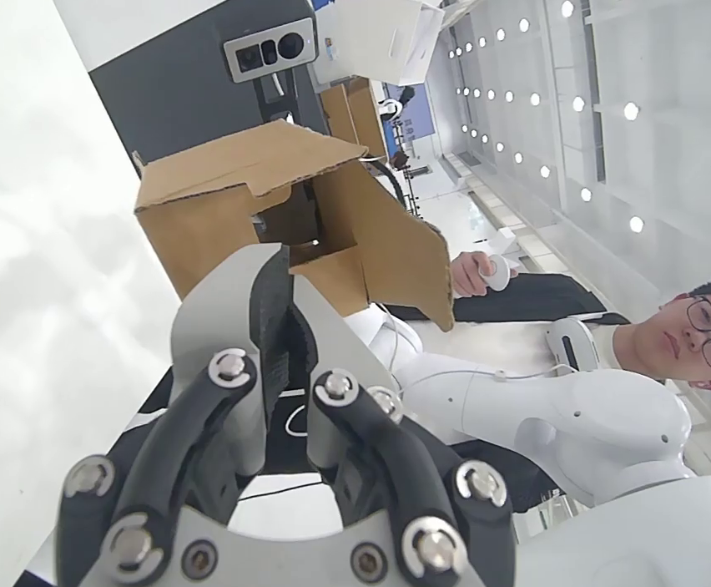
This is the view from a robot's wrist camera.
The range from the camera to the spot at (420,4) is 100 cm.
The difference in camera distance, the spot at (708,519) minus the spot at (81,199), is -18 cm.
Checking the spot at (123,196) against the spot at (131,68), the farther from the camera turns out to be the spot at (131,68).
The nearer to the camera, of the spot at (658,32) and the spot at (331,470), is the spot at (331,470).
